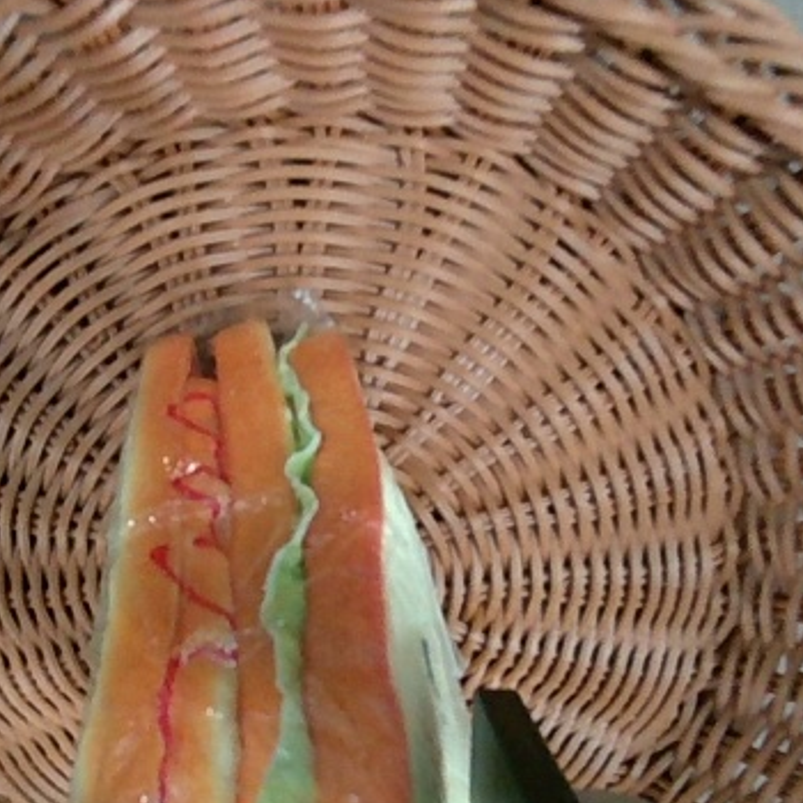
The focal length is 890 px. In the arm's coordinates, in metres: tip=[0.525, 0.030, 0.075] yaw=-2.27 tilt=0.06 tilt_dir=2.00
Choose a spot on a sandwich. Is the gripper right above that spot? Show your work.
Sandwich: at (251, 643)
Spot straight below the gripper: (224, 707)
Gap right in the picture ≈ 0.008 m
Gap up in the picture ≈ 0.026 m
Picture right, in the arm's axes = (cos(yaw), sin(yaw)) = (cos(-2.27), sin(-2.27)) = (-0.644, -0.765)
Picture up, in the arm's axes = (-sin(yaw), cos(yaw)) = (0.765, -0.644)
Move = gap right × picture right + gap up × picture up = 0.008 × (-0.644, -0.765) + 0.026 × (0.765, -0.644) = (0.015, -0.023) m
Target = tip + move = (0.525, 0.030) + (0.015, -0.023) = (0.540, 0.007) m
Distance to move = √(0.015² + (-0.023)²) = 0.027 m
Lined up (within 0.02 m)? 0.027 ≥ 0.02, so no
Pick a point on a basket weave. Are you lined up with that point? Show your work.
Basket weave: at (652, 437)
Spot straight below the gripper: (224, 707)
Gap right in the picture ≈ 0.100 m
Gap up in the picture ≈ 0.035 m
Picture right, in the arm's axes = (cos(yaw), sin(yaw)) = (cos(-2.27), sin(-2.27)) = (-0.644, -0.765)
Picture up, in the arm's axes = (-sin(yaw), cos(yaw)) = (0.765, -0.644)
Move = gap right × picture right + gap up × picture up = 0.100 × (-0.644, -0.765) + 0.035 × (0.765, -0.644) = (-0.038, -0.099) m
Target = tip + move = (0.525, 0.030) + (-0.038, -0.099) = (0.487, -0.069) m
Distance to move = √((-0.038)² + (-0.099)²) = 0.106 m
Lined up (within 0.02 m)? 0.106 ≥ 0.02, so no
